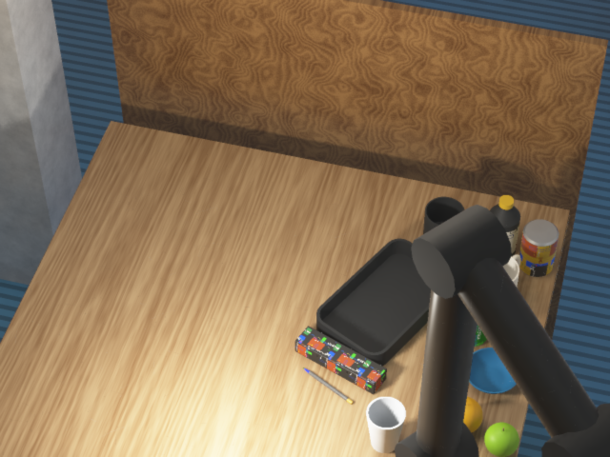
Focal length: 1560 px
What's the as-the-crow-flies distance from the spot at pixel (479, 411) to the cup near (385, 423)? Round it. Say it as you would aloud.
eighteen centimetres
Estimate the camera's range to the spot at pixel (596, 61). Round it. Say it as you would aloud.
three hundred twenty-one centimetres
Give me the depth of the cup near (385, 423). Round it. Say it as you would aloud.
three hundred four centimetres
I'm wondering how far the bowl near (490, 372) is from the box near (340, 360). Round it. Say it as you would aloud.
thirty centimetres
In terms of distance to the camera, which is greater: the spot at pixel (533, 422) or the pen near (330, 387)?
the spot at pixel (533, 422)
